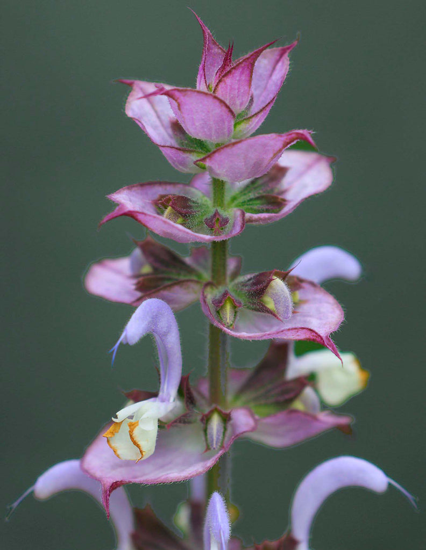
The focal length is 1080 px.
(1) How far do you reckon the flower bud @ (x=278, y=298) is from the dark purple calyx @ (x=270, y=382) in millimeters? Just the number.
Solution: 27
(2) How much farther from the viewer is the dark purple calyx @ (x=270, y=382) than the flower bud @ (x=278, y=298) in millimeters? Just the number.
Solution: 24
(3) quick q: the surface at (x=150, y=260) under 90 mm from the cam?
Solution: no
(4) The surface at (x=171, y=380) — depth in millimeters? Just the number.
Solution: 145
(5) For this image, is the surface at (x=215, y=128) less than 240 mm away from the camera?
Solution: yes
(6) How long would a straight line from the surface at (x=164, y=315) to the surface at (x=215, y=128) be in millimeters? Just the number.
Solution: 26
